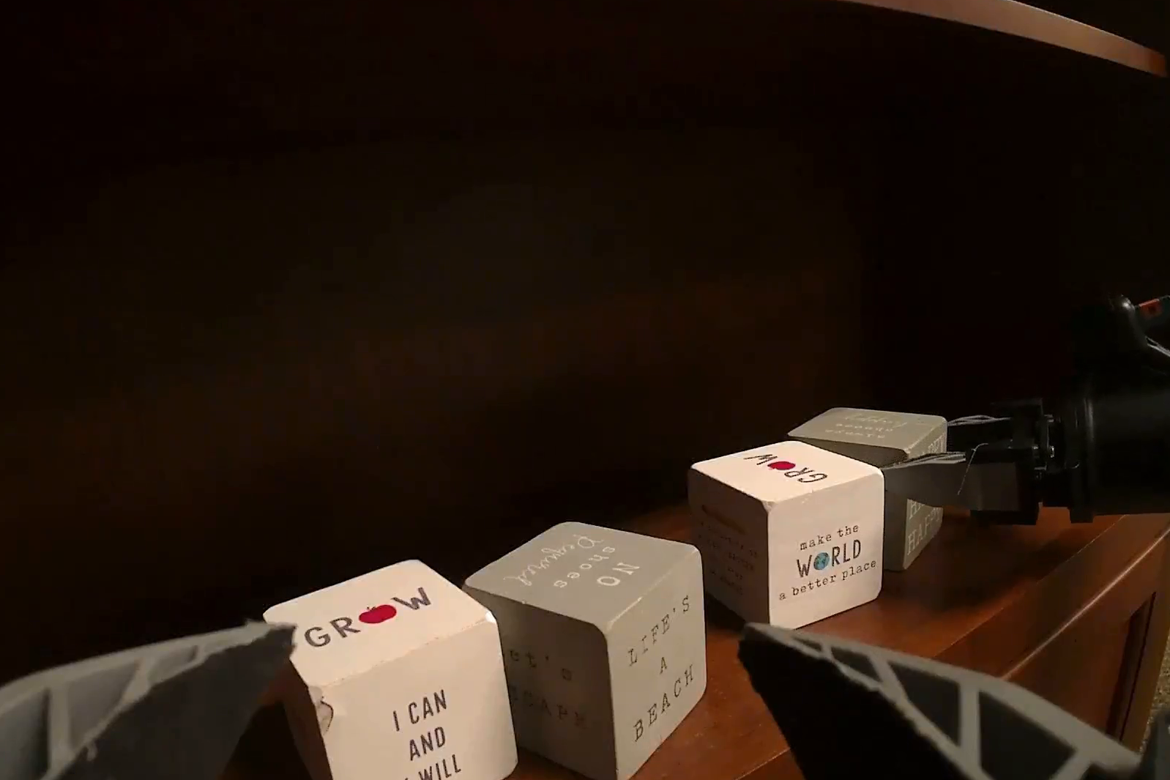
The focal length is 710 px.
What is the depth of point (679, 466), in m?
0.609
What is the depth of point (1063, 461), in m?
0.326
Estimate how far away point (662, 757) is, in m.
0.287
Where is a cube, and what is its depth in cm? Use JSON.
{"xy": [595, 609], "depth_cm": 26.8}
